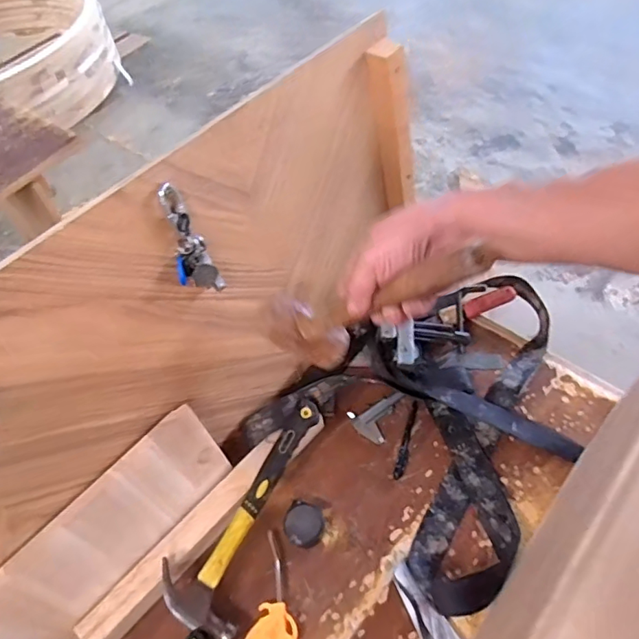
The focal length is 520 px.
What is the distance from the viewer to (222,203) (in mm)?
569

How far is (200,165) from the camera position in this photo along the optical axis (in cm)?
52.5

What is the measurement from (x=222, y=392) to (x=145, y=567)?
0.252 meters

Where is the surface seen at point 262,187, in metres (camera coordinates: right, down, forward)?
(-0.065, -0.151, 0.602)

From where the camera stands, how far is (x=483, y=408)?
789mm

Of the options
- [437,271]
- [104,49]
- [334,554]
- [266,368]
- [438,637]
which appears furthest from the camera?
[104,49]

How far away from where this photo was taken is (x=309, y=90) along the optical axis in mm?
586

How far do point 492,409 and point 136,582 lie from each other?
563 millimetres

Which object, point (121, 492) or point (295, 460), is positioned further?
point (295, 460)

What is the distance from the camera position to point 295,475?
78.1 centimetres

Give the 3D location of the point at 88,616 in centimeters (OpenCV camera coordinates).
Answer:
(-29.4, 37.8, 65.0)

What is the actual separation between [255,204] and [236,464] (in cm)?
39.2

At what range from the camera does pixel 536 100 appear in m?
2.431

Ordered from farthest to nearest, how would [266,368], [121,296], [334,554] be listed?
[266,368] > [334,554] > [121,296]

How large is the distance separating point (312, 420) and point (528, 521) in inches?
13.19

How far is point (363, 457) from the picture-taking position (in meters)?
0.779

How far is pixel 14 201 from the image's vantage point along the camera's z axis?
147.0 centimetres

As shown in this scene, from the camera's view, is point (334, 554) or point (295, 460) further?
point (295, 460)

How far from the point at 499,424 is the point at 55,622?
649 mm

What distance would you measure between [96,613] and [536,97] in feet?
8.593

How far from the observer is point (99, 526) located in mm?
613

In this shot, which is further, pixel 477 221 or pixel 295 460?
pixel 295 460

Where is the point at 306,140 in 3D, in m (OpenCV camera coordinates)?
(-0.015, -0.212, 0.621)
